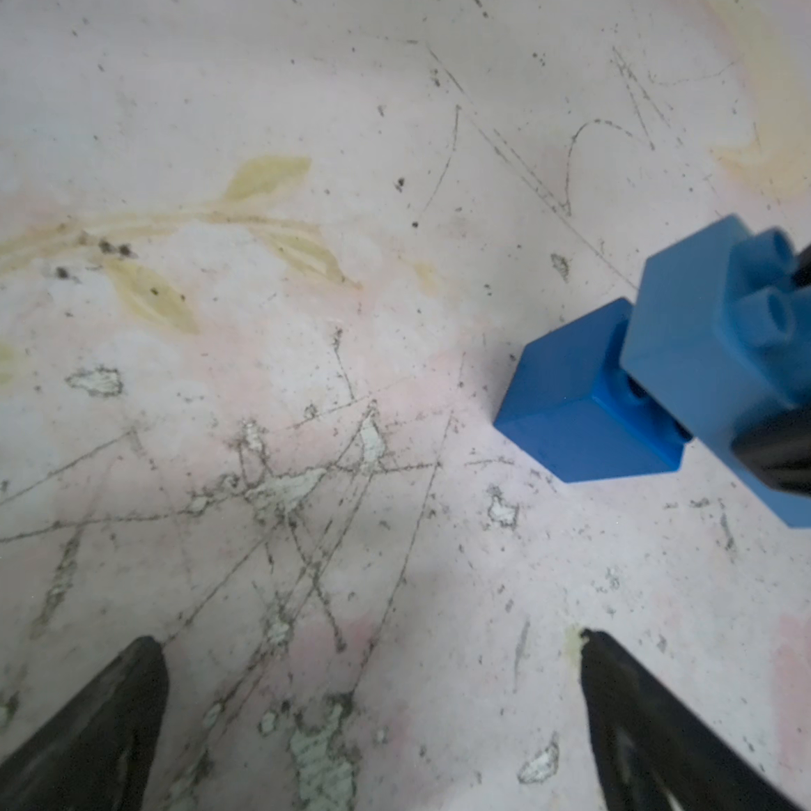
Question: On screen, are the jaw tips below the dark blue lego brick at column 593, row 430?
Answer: yes

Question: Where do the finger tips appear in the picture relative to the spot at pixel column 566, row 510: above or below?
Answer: below

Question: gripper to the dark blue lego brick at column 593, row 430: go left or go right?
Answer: right

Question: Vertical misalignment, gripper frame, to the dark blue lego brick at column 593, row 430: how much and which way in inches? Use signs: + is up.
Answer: 1

